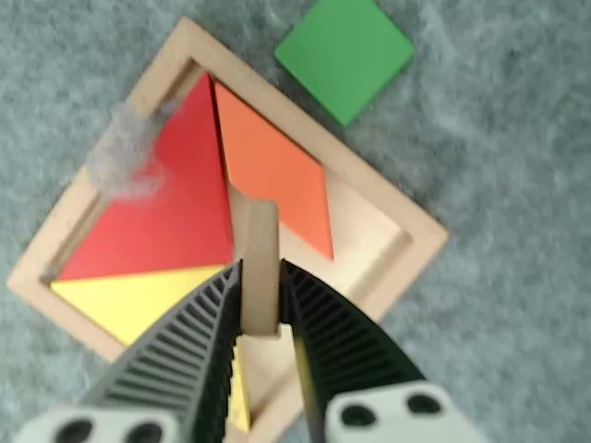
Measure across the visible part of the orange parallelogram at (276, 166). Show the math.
Physical span ≈ 2.4 cm
Edges: (252, 197), (295, 143)
Span in pixels = √((295 − 252)² + (197 − 143)²) = 69 px
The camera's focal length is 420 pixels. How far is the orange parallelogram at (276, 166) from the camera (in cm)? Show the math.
Depth = focal length × physical span ÷ span in pixels = 420 × 2.4 ÷ 69 = 14.6 cm
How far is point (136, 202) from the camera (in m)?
0.15
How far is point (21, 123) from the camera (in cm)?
15.9
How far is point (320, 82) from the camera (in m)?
0.14
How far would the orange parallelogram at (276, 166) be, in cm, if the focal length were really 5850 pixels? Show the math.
Depth = focal length × physical span ÷ span in pixels = 5850 × 2.4 ÷ 69 = 203.5 cm
